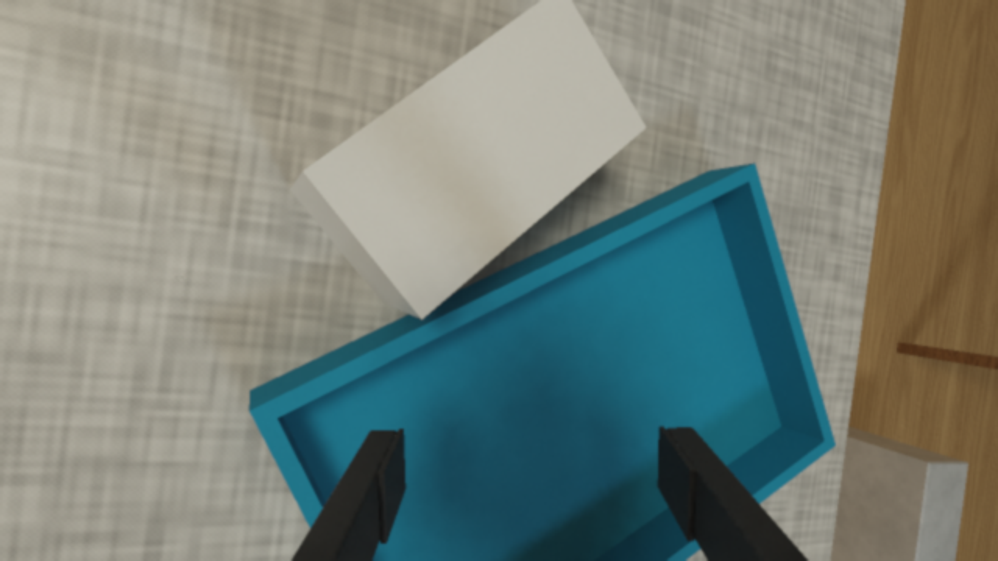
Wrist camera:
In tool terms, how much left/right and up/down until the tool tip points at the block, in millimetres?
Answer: Needs 16 mm left and 73 mm up to point at the block.
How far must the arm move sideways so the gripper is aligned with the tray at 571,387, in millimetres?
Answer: About 21 mm right.
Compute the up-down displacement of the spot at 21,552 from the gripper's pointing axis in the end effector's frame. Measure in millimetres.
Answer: Nudge it 40 mm down.
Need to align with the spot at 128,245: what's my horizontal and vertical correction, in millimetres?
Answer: 120 mm left and 48 mm up.
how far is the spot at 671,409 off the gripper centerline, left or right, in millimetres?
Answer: My estimate is 66 mm right.
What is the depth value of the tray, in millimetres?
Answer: About 237 mm from the camera.
